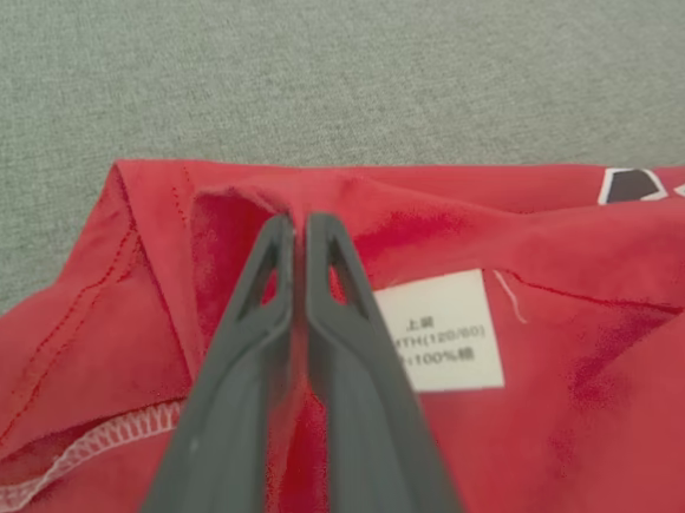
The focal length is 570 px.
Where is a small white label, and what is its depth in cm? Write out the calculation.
Pixel: (437, 314)
Edge pixels: (427, 279), (451, 389)
Span in pixels = sqrt((451 - 427)**2 + (389 - 279)**2) = 113 px
Physical span ~ 2.4 cm
Depth = focal length * physical span / span in pixels = 570 * 2.4 / 113 = 12.1 cm
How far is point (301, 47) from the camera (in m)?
0.21
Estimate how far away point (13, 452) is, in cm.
12.3
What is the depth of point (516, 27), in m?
0.24
